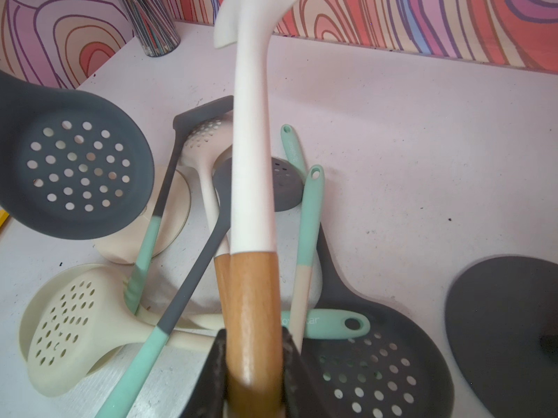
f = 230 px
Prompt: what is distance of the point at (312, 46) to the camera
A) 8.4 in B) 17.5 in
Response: B

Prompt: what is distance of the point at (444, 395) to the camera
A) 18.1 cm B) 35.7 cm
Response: A

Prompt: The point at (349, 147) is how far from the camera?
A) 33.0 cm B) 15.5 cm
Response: A

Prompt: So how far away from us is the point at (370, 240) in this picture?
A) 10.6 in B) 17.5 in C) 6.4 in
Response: A

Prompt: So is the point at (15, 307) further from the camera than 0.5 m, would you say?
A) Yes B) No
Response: B

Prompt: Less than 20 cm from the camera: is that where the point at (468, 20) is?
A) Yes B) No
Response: B

